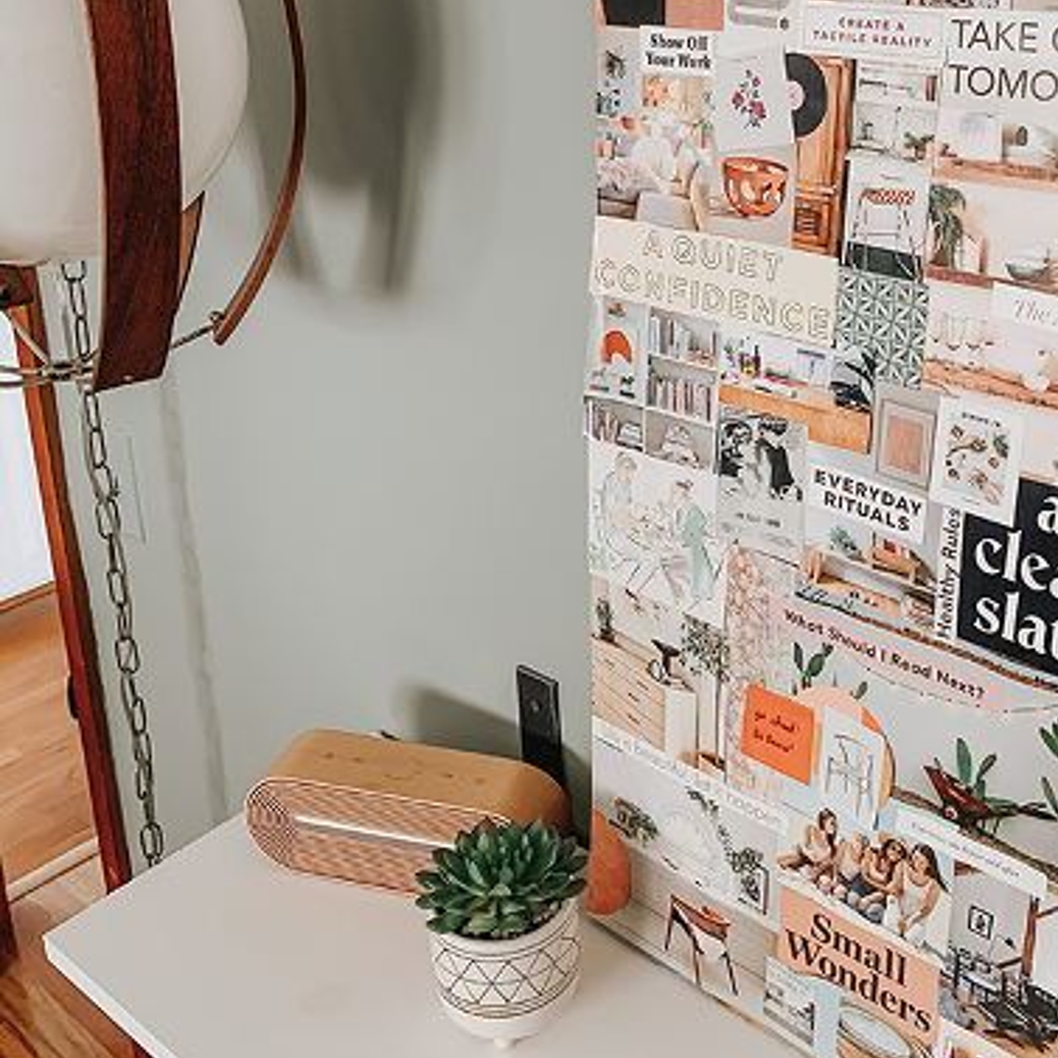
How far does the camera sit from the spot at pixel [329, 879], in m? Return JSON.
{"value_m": 1.185}
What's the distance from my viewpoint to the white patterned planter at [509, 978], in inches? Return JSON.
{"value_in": 40.4}
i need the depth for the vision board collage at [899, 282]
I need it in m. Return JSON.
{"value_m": 0.941}
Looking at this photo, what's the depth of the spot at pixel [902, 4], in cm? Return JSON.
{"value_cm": 91.3}
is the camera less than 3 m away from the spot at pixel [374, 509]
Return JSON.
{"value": true}
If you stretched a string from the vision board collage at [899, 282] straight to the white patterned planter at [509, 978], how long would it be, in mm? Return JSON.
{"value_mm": 434}
